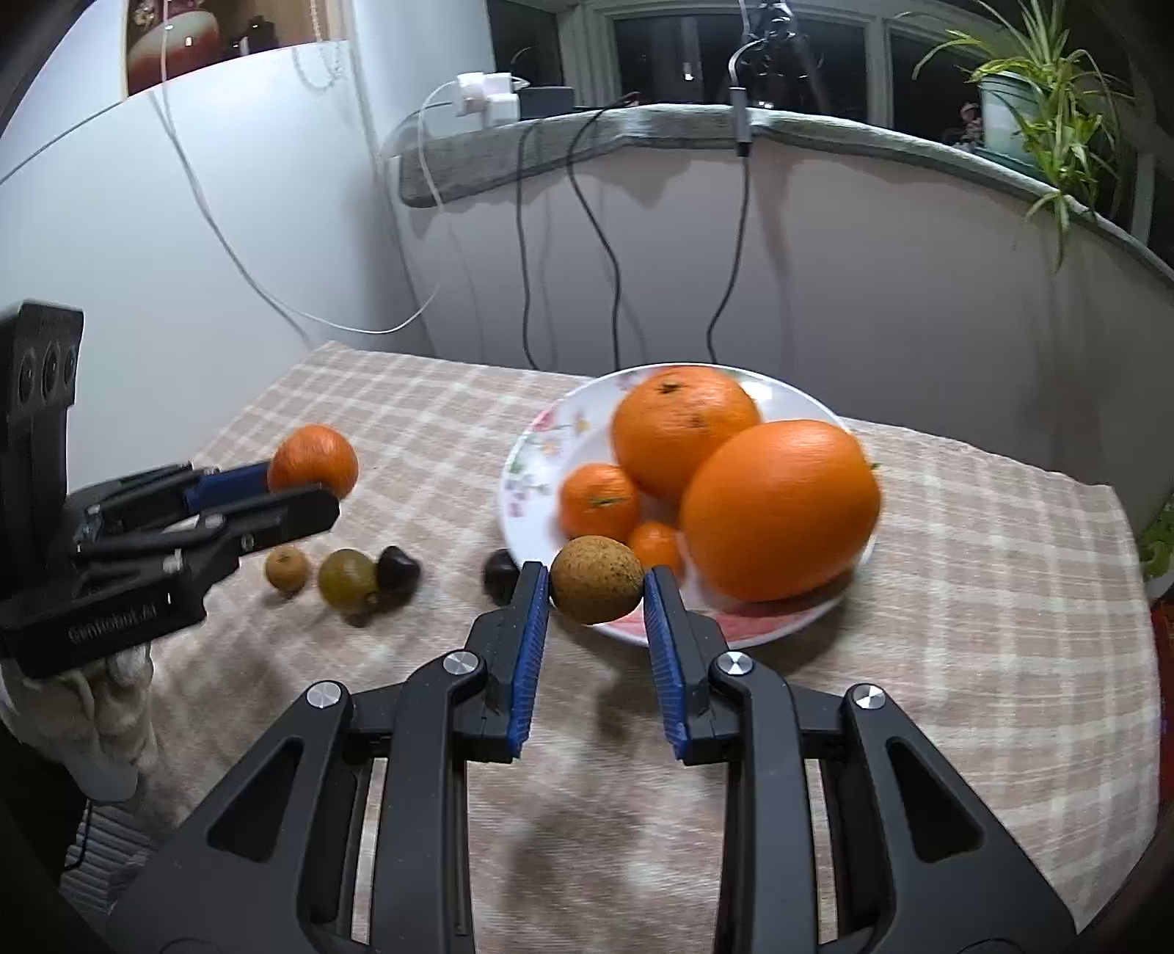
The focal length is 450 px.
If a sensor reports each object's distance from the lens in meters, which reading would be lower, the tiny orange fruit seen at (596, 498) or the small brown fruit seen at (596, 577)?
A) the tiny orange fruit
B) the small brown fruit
B)
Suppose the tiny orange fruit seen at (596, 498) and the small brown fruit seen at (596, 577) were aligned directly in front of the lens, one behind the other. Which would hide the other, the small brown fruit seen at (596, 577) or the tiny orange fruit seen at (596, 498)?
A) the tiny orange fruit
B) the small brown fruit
B)
